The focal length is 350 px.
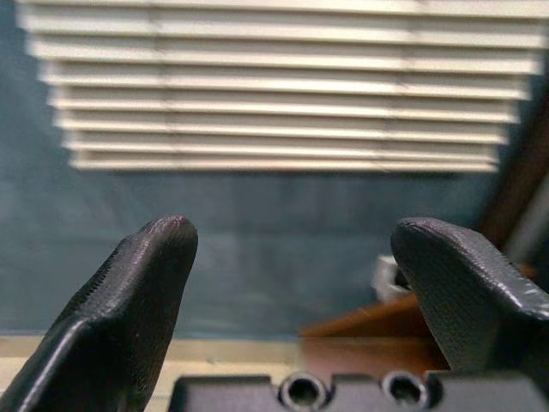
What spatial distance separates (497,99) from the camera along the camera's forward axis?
41.8cm

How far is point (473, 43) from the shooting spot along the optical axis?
0.375 meters

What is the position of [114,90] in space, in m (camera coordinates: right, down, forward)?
(-0.187, -0.130, 0.404)

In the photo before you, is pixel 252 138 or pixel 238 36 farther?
pixel 252 138

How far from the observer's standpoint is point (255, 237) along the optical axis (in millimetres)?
590

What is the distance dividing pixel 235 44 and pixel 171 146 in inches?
5.93

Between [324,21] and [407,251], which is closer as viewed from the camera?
[407,251]

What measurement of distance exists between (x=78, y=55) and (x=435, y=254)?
42.2cm

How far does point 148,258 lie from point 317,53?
0.361 m

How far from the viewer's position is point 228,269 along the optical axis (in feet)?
2.122

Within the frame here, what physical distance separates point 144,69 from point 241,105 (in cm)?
11.4

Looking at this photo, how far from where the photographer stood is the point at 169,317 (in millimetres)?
84

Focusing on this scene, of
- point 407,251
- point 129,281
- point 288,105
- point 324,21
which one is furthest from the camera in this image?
point 288,105

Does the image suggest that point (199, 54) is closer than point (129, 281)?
No

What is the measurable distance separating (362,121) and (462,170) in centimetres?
16.4

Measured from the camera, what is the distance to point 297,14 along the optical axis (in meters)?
0.359

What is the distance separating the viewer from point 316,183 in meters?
0.519

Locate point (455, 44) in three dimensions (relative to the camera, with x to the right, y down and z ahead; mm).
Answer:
(195, -171, 374)

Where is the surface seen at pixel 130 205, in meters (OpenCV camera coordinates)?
(-0.225, 0.006, 0.542)

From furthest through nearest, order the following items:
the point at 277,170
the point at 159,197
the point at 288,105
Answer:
1. the point at 159,197
2. the point at 277,170
3. the point at 288,105

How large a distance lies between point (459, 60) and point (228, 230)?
1.308 feet

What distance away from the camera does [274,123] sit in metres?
0.428

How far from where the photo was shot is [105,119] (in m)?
0.423
